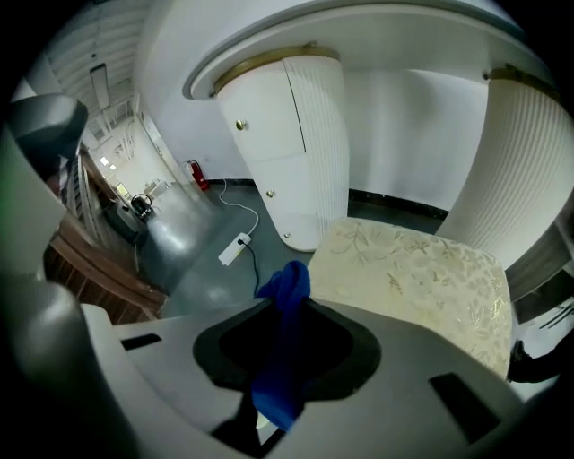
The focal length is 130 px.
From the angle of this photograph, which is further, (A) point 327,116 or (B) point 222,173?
(B) point 222,173

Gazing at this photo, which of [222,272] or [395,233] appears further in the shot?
[222,272]

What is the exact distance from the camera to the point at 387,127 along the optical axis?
443 millimetres

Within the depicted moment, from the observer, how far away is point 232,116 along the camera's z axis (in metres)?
0.265

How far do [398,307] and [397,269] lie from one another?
0.044 meters

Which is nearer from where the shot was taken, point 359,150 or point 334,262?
point 334,262

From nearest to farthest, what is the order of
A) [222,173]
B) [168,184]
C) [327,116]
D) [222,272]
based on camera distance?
[327,116], [222,272], [222,173], [168,184]

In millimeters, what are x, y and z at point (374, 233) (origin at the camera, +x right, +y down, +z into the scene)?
(122, 4, 172)

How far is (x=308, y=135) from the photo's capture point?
28.6cm

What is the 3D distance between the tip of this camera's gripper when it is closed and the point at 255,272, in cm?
62.6

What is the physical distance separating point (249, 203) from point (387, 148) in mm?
1010

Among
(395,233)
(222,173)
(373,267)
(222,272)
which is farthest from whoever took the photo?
(222,173)

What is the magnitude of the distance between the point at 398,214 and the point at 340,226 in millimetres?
737

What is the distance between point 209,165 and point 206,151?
188 millimetres

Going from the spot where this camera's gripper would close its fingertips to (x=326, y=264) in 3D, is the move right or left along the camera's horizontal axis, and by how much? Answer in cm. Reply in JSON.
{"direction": "right", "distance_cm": 5.3}

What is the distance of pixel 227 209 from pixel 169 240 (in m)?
0.728

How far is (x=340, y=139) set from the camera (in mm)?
328

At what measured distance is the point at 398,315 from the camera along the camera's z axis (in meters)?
0.099

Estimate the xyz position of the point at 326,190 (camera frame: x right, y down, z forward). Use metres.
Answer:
(0.122, -0.130, 0.420)

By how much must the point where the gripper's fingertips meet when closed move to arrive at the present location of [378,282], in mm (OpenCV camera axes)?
(106, 5, 21)

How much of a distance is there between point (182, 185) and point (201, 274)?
8.018 feet

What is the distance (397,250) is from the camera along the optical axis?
145mm

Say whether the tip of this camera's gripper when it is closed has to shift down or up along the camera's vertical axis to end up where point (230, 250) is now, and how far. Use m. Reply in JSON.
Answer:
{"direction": "down", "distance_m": 0.072}

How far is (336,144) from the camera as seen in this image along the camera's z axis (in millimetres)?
331

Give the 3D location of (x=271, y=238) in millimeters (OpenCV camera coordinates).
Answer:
(-101, 51, 801)

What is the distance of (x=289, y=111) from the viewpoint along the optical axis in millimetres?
241

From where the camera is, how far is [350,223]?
0.646 ft
